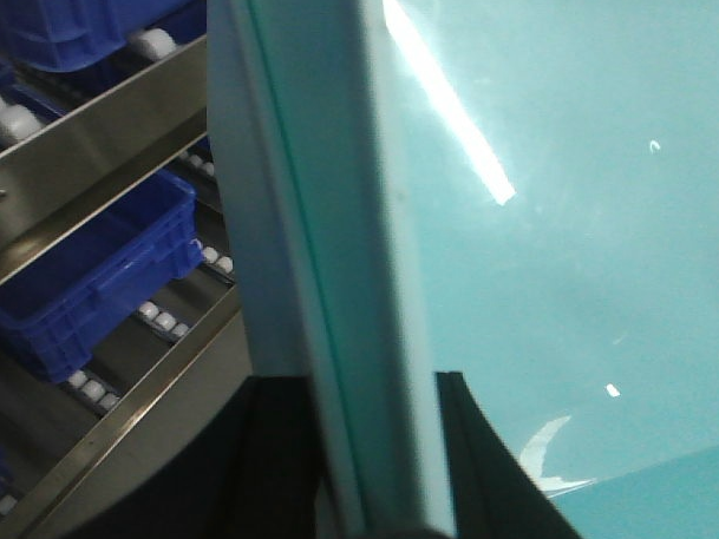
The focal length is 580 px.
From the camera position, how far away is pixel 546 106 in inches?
7.83

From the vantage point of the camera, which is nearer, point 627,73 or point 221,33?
point 221,33

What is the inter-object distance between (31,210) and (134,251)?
0.40m

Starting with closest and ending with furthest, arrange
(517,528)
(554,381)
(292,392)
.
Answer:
(517,528)
(292,392)
(554,381)

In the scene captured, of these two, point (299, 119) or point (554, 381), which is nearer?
point (299, 119)

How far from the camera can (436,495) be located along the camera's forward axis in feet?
0.26

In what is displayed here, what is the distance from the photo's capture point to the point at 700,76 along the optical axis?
8.87 inches

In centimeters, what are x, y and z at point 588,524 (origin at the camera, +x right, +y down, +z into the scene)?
(8.1, 9.1, 21.5)

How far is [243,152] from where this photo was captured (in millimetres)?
128

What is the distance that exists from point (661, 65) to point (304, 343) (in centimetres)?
19.9

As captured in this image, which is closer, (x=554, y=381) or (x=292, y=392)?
(x=292, y=392)

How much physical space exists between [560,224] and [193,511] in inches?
6.41

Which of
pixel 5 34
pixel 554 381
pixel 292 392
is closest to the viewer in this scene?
pixel 292 392

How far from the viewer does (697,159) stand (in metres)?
0.23

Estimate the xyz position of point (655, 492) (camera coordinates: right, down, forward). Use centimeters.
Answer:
(10.8, 8.2, 22.1)

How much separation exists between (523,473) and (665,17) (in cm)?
20.6

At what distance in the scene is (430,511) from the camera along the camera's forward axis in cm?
8.0

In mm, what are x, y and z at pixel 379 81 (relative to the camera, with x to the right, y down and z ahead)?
(3, -25, 77)

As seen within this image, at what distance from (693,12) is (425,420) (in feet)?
0.71

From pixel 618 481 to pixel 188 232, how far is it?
0.74 m

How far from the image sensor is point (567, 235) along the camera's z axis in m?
0.20

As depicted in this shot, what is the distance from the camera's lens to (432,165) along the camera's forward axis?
17.4 cm

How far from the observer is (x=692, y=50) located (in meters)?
0.22
